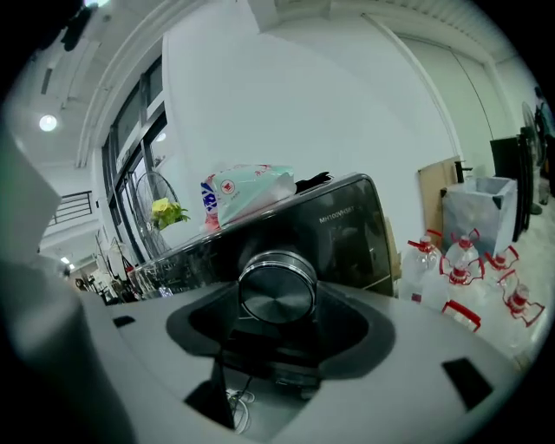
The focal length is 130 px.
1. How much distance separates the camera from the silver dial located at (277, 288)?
Depth: 0.089 m.
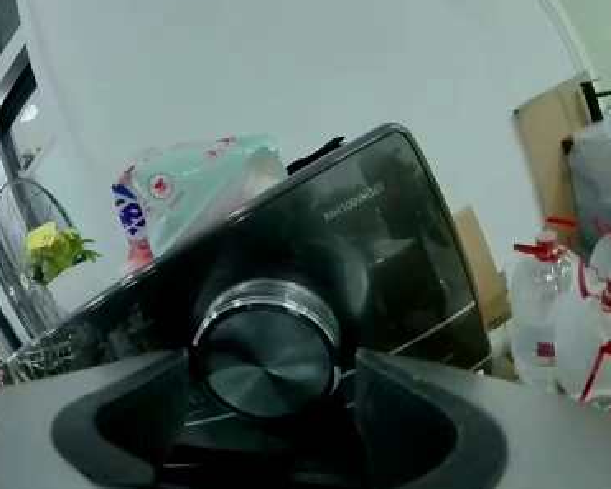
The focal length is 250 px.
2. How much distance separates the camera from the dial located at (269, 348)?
Depth: 0.095 m.
